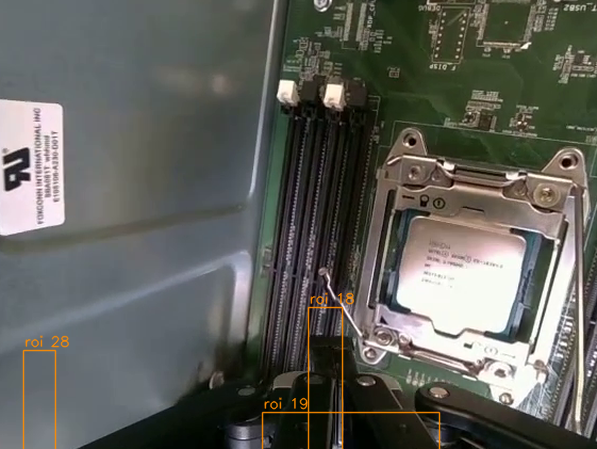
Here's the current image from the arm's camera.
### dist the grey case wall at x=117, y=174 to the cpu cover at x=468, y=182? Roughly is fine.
In the real scene, the grey case wall at x=117, y=174 and the cpu cover at x=468, y=182 are separated by 120 mm, point to point.

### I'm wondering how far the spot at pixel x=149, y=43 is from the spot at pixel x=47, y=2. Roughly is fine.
A straight line from the spot at pixel x=47, y=2 to the spot at pixel x=149, y=43 would be 32 mm long.

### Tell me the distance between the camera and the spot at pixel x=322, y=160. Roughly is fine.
The photo places the spot at pixel x=322, y=160 at a depth of 183 mm.

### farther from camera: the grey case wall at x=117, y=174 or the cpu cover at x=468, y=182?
Between the cpu cover at x=468, y=182 and the grey case wall at x=117, y=174, the one that lies farther from the camera is the cpu cover.

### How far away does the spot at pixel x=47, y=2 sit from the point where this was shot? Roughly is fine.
In this image, the depth of the spot at pixel x=47, y=2 is roughly 92 mm.

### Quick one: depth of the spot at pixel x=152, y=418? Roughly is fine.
The spot at pixel x=152, y=418 sits 95 mm from the camera.

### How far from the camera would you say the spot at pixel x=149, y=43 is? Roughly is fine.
Along the camera's viewing axis, the spot at pixel x=149, y=43 is 121 mm out.

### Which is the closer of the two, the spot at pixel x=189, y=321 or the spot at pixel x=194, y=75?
Comparing how far the spot at pixel x=189, y=321 and the spot at pixel x=194, y=75 are from the camera, the nearer is the spot at pixel x=194, y=75.

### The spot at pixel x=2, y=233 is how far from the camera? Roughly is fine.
Along the camera's viewing axis, the spot at pixel x=2, y=233 is 94 mm out.

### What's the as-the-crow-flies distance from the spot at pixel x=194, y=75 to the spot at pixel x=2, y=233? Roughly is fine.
Measured in 3D, the distance from the spot at pixel x=194, y=75 to the spot at pixel x=2, y=233 is 77 mm.

